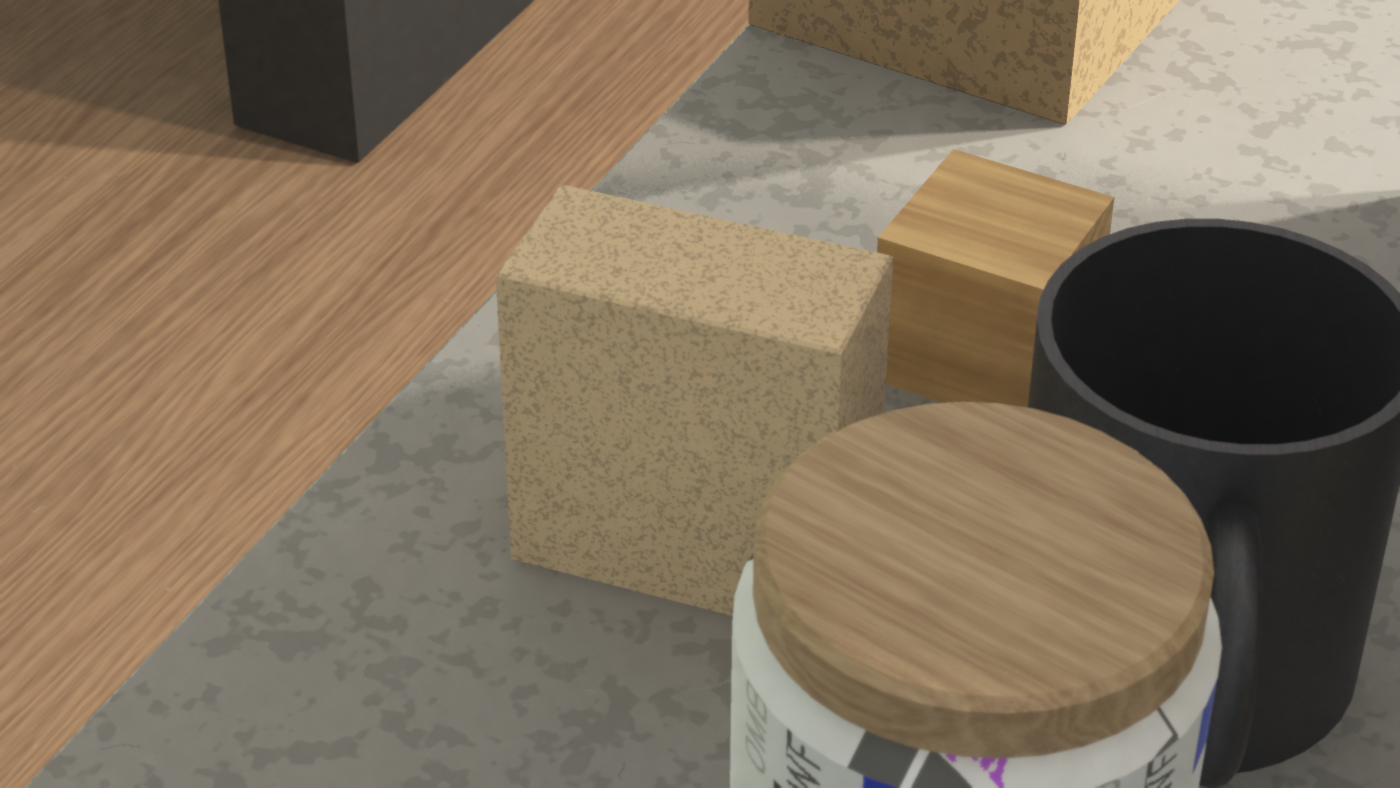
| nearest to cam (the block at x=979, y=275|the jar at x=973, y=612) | The jar. |
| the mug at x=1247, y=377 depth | 622 millimetres. |
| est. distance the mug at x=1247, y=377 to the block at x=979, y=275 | 77 millimetres. |
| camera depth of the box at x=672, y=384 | 597 millimetres. |
